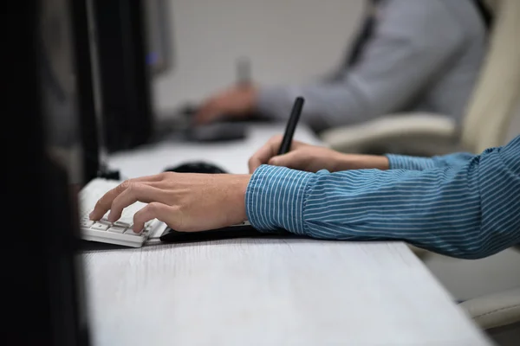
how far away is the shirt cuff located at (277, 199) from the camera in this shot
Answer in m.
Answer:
1.211 m
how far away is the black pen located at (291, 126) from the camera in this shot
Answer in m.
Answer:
1.413 m
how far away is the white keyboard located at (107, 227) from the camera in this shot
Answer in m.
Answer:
1.233 m
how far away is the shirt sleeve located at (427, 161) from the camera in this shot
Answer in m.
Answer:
1.418 m
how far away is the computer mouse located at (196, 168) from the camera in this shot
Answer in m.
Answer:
1.406 m
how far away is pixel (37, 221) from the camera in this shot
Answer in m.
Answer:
0.913 m
